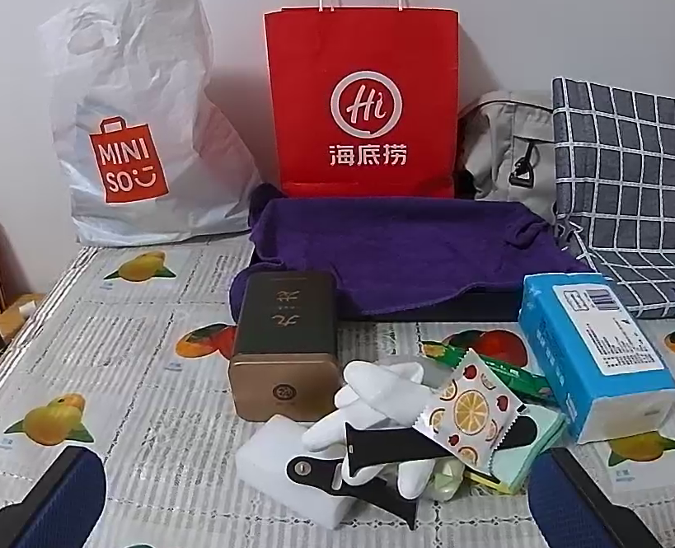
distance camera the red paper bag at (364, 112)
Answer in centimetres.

59.2

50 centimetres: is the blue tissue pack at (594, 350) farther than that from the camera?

No.

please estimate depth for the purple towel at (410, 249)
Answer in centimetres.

59.6

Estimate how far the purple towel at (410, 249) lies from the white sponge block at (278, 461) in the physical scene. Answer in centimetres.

34.7

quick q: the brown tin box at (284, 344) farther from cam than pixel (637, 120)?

No.

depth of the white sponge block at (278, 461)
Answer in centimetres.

30.8

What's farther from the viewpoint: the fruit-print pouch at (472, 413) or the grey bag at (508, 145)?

grey bag

